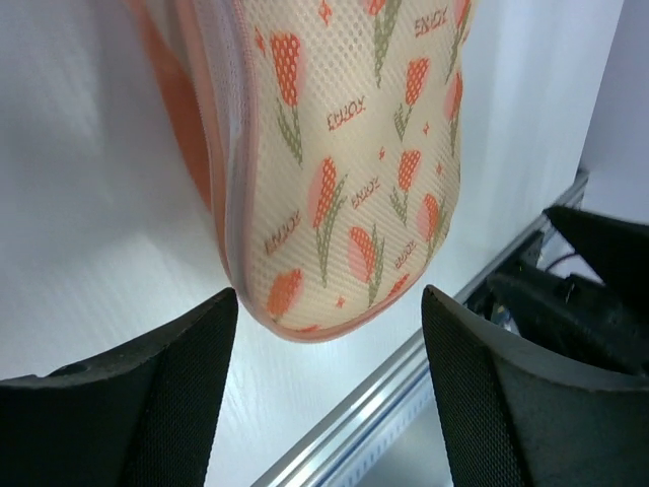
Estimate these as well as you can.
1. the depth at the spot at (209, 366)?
11.5 centimeters
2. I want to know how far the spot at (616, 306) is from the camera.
25.2 centimeters
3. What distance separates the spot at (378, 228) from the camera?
20.3 centimeters
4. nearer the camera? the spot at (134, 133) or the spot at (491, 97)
The spot at (134, 133)
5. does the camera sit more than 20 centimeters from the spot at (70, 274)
No
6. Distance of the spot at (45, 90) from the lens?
12.3 centimeters
